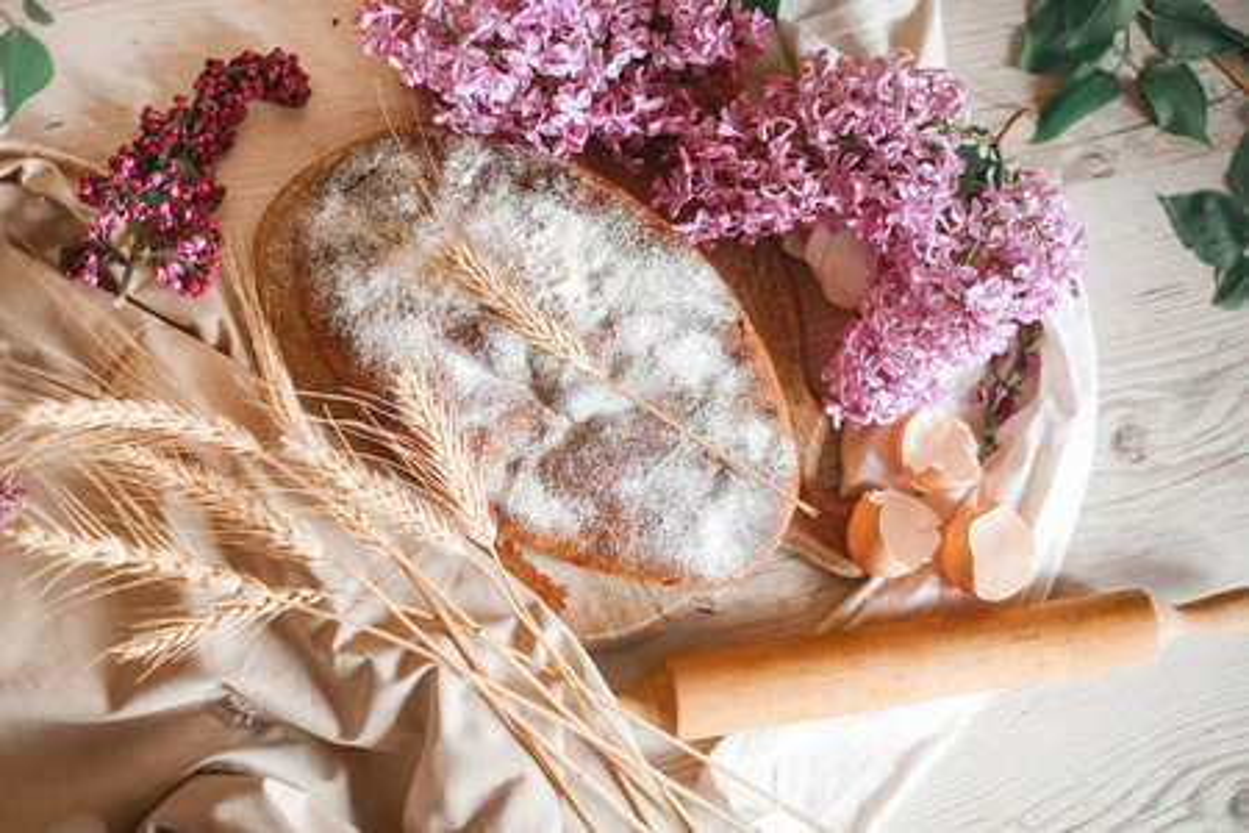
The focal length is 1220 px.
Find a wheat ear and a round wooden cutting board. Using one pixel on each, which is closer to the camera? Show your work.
Wheat ear: pixel (226, 501), depth ≈ 49.4 cm
Round wooden cutting board: pixel (584, 587), depth ≈ 59.8 cm
Comparison: 49.4 < 59.8
Answer: wheat ear
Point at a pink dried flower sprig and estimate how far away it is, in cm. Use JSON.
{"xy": [179, 176], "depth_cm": 57.8}
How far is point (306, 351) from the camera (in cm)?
58.7
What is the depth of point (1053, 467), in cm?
60.4
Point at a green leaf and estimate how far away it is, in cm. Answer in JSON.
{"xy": [1075, 101], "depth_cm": 64.0}
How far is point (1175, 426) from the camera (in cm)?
65.8
